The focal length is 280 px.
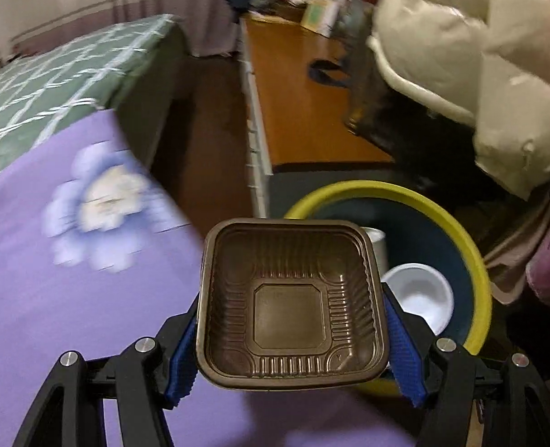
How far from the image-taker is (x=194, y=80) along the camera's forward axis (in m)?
2.014

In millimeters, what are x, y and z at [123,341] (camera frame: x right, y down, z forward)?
(-95, 73, 143)

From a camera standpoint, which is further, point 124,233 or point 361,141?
point 361,141

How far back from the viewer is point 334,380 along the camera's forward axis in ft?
0.285

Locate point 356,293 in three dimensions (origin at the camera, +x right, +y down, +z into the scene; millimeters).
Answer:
(35, 30, 114)

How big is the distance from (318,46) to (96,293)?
1216mm

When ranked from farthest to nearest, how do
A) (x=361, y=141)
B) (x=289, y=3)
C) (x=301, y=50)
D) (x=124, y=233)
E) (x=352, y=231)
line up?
(x=289, y=3) → (x=301, y=50) → (x=361, y=141) → (x=124, y=233) → (x=352, y=231)

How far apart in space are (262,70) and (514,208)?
0.796 m

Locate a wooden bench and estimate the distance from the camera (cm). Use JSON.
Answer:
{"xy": [307, 103], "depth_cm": 66.4}

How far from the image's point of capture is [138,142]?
90.8 cm

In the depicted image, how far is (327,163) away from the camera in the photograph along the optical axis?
20.73 inches

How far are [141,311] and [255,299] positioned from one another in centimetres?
8.8

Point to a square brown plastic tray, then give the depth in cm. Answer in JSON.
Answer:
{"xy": [291, 303], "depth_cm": 11.9}

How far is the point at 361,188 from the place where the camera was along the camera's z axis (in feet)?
0.998

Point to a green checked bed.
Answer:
[22, 89]

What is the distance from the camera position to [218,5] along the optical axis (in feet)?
6.247

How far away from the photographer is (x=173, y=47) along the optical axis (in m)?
1.348

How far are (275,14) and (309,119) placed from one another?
1.281m

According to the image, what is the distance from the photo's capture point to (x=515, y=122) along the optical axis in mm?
171

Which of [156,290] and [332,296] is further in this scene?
[156,290]

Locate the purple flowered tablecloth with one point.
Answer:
(45, 285)
